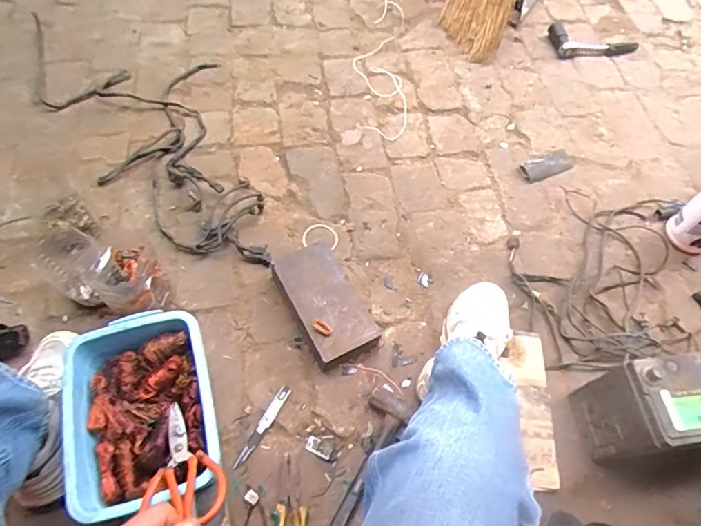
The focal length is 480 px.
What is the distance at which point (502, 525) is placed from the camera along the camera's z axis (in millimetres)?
399

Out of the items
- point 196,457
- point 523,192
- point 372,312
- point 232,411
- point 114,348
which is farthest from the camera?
point 523,192

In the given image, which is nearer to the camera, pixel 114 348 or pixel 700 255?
pixel 114 348

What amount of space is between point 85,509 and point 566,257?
94.9cm

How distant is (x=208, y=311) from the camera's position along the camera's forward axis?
3.099 feet

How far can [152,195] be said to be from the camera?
1.061m

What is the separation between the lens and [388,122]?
1169 millimetres

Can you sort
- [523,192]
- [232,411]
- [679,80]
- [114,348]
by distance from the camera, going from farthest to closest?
[679,80], [523,192], [232,411], [114,348]

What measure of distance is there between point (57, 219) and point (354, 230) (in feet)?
1.972

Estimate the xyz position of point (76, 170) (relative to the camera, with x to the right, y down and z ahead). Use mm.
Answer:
(-598, -201, 1042)

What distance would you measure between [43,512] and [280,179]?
2.443 feet

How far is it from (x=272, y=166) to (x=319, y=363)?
0.475m

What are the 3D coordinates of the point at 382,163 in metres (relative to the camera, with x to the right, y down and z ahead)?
(0.075, -0.230, 1.111)

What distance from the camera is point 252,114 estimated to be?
3.809 ft

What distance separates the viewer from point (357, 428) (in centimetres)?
84.3

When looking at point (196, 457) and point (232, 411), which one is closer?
point (196, 457)

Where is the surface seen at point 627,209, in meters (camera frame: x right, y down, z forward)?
(0.614, -0.118, 1.058)

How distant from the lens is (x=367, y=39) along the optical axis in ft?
4.251

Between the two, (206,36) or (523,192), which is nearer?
(523,192)

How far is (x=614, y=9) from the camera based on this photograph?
1353 millimetres

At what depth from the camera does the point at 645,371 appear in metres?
0.692

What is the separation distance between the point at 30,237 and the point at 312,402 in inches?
27.72

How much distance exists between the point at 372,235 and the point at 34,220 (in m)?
0.720
